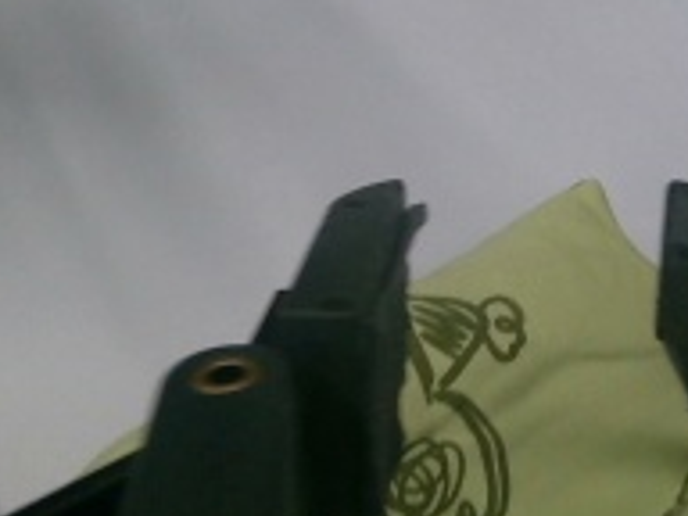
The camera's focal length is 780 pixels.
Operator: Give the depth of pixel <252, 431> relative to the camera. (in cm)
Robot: Estimated at 6.4 cm.
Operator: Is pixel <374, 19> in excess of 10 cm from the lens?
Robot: Yes
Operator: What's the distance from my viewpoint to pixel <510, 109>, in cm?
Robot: I'd estimate 26.6 cm.
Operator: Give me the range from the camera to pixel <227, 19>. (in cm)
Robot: Pixel <227, 19> sits about 32.2 cm away.
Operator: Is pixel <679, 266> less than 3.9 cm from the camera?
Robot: No
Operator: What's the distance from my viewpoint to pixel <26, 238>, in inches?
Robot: It's about 10.5 in away.
